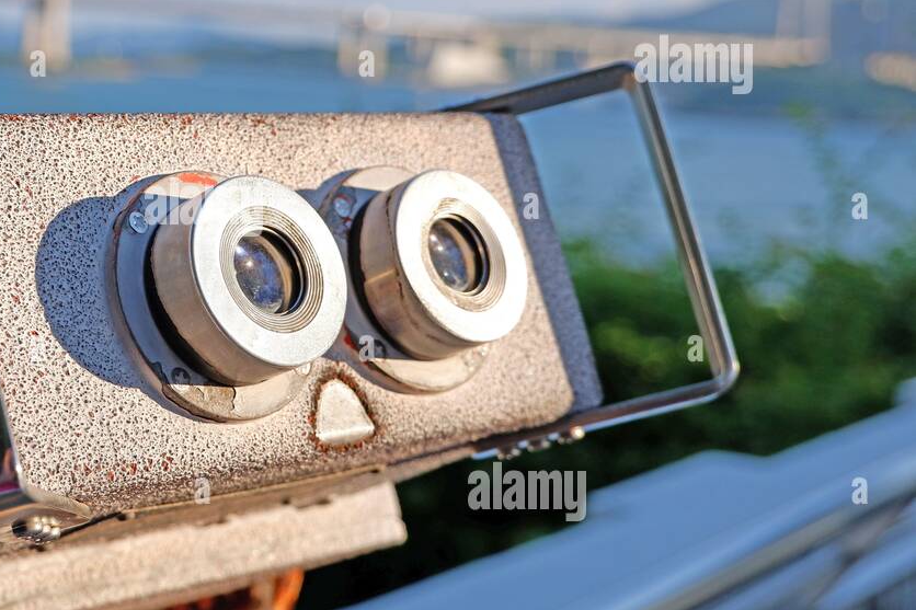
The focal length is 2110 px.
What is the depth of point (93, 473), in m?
0.558
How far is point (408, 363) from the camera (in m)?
0.625
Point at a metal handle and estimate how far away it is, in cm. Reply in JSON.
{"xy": [682, 242], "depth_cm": 72.7}
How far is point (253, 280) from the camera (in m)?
0.587
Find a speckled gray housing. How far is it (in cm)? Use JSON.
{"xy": [89, 358], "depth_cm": 56.6}
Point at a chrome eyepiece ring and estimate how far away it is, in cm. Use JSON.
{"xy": [250, 279], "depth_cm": 58.7}
